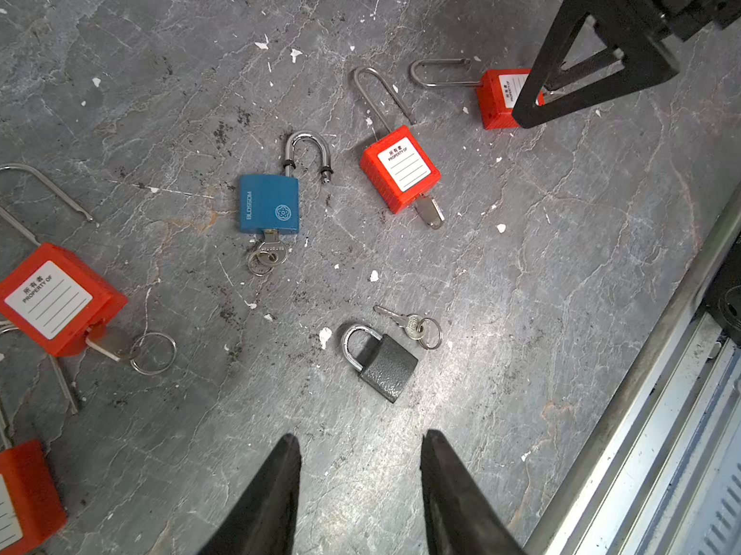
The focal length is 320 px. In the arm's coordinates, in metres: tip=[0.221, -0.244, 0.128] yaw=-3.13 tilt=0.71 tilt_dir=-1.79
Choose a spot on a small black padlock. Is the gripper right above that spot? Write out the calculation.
Small black padlock: pixel (387, 362)
Where the gripper would land: (322, 399)
Gap right in the image ≈ 0.039 m
Gap up in the image ≈ 0.022 m
Image right, in the arm's axes = (cos(yaw), sin(yaw)) = (cos(-3.13), sin(-3.13)) = (-1.000, -0.012)
Image up, in the arm's axes = (-sin(yaw), cos(yaw)) = (0.012, -1.000)
Move = gap right × image right + gap up × image up = 0.039 × (-1.000, -0.012) + 0.022 × (0.012, -1.000) = (-0.039, -0.022) m
Goal = tip + move = (0.221, -0.244) + (-0.039, -0.022) = (0.182, -0.266) m
Length of the move = √((-0.039)² + (-0.022)²) = 0.045 m
Lined up (within 0.02 m)? 0.045 ≥ 0.02, so no
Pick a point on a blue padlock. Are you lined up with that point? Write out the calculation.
Blue padlock: pixel (270, 204)
Where the gripper would land: (322, 399)
Gap right in the image ≈ -0.038 m
Gap up in the image ≈ 0.114 m
Image right, in the arm's axes = (cos(yaw), sin(yaw)) = (cos(-3.13), sin(-3.13)) = (-1.000, -0.012)
Image up, in the arm's axes = (-sin(yaw), cos(yaw)) = (0.012, -1.000)
Move = gap right × image right + gap up × image up = -0.038 × (-1.000, -0.012) + 0.114 × (0.012, -1.000) = (0.039, -0.114) m
Goal = tip + move = (0.221, -0.244) + (0.039, -0.114) = (0.260, -0.358) m
Length of the move = √(0.039² + (-0.114)²) = 0.120 m
Lined up (within 0.02 m)? 0.120 ≥ 0.02, so no
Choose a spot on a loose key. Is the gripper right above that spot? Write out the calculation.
Loose key: pixel (408, 323)
Where the gripper would land: (322, 399)
Gap right in the image ≈ 0.059 m
Gap up in the image ≈ 0.045 m
Image right, in the arm's axes = (cos(yaw), sin(yaw)) = (cos(-3.13), sin(-3.13)) = (-1.000, -0.012)
Image up, in the arm's axes = (-sin(yaw), cos(yaw)) = (0.012, -1.000)
Move = gap right × image right + gap up × image up = 0.059 × (-1.000, -0.012) + 0.045 × (0.012, -1.000) = (-0.058, -0.046) m
Goal = tip + move = (0.221, -0.244) + (-0.058, -0.046) = (0.163, -0.290) m
Length of the move = √((-0.058)² + (-0.046)²) = 0.074 m
Lined up (within 0.02 m)? 0.074 ≥ 0.02, so no
